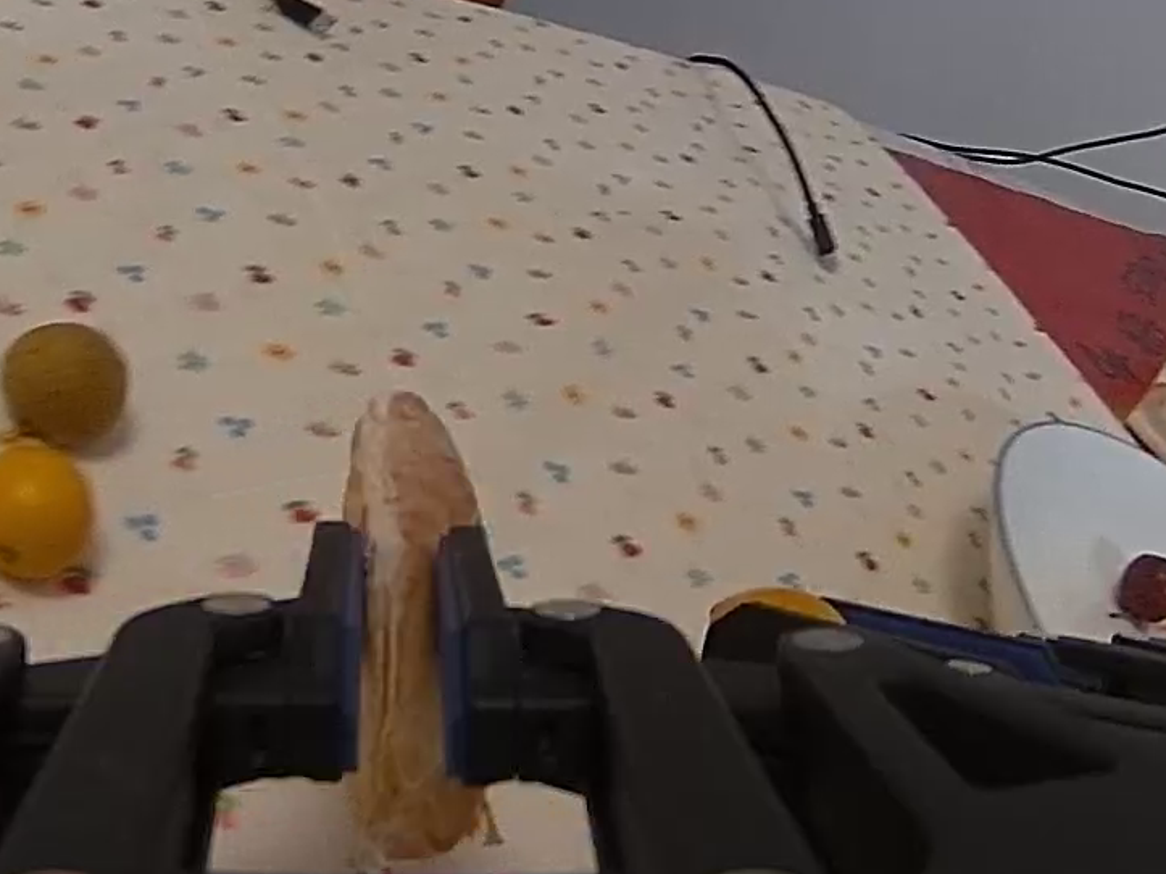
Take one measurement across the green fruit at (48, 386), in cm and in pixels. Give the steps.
Actual size ≈ 2.7 cm
Edges: (2, 386), (126, 386)
Size in the image = 126 − 2 = 124 px
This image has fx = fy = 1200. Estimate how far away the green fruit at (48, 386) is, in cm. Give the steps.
Distance = focal length × actual size ÷ size in the image = 1200 × 2.7 ÷ 124 = 26.1 cm
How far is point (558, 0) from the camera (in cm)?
182.8
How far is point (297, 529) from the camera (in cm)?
26.1
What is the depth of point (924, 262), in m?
0.55
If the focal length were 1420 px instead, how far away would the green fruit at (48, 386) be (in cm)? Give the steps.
Distance = focal length × actual size ÷ size in the image = 1420 × 2.7 ÷ 124 = 30.9 cm
